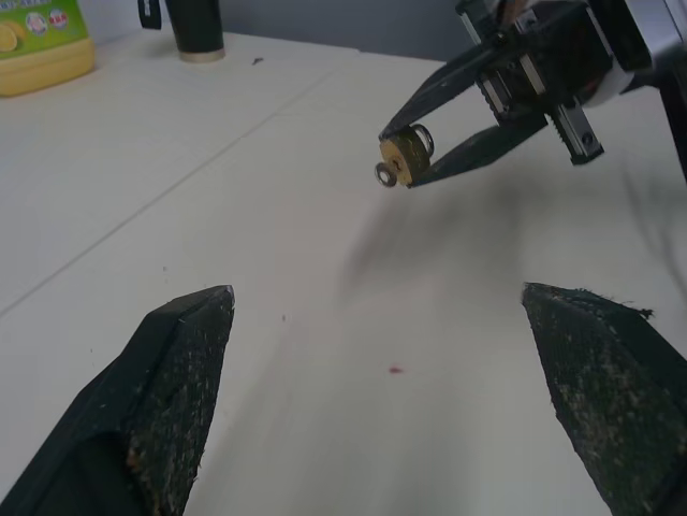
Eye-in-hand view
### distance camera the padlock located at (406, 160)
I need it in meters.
0.200 meters.

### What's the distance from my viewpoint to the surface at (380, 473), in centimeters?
17.4 centimeters.

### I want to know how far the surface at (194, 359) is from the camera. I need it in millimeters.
77 millimeters.

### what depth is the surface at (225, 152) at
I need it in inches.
15.4 inches.

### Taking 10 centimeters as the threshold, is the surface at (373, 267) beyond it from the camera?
Yes.

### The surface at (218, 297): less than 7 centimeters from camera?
No.

